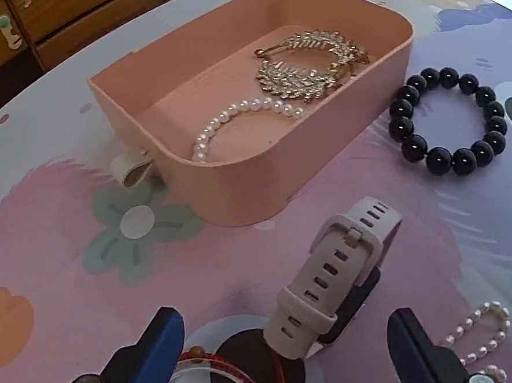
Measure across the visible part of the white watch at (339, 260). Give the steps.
Actual size ≈ 6.3 cm
Opposite edges: (278, 353), (380, 201)
Size in pixels = √((380 − 278)² + (353 − 201)²) = 183 px
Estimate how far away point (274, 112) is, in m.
0.22
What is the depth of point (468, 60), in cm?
24.6
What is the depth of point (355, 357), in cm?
14.3
